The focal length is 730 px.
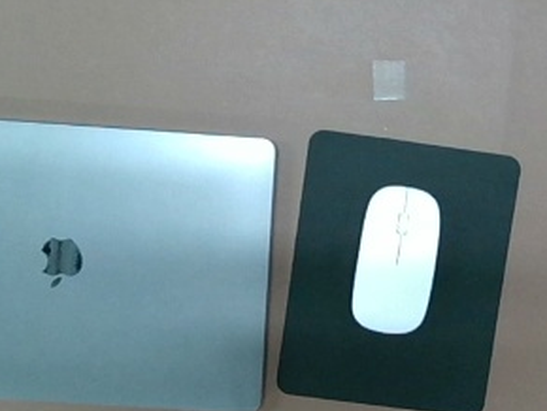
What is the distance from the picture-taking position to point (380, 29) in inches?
21.31

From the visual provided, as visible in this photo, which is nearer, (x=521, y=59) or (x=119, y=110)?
(x=521, y=59)

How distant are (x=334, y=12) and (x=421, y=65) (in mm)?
77

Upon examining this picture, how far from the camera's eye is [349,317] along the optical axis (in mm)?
568

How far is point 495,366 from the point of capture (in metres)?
0.56

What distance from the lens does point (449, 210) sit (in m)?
0.55

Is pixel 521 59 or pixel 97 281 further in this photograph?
pixel 97 281

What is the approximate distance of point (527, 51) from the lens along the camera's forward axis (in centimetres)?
53.1

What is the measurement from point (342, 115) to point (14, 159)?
0.24 m

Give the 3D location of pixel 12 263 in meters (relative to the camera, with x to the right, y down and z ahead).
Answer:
(-0.191, 0.042, 0.578)

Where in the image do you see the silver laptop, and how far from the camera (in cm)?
[63, 266], 57.5 cm

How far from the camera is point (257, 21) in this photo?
551 mm

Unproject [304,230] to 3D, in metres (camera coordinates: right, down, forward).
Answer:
(0.025, 0.019, 0.564)

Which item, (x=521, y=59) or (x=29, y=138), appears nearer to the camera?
(x=521, y=59)

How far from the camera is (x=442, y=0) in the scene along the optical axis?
53.4 centimetres

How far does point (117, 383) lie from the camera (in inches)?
22.93

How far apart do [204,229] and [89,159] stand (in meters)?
0.10

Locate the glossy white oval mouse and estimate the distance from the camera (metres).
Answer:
(395, 259), 0.559 metres

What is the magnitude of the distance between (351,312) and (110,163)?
0.699ft
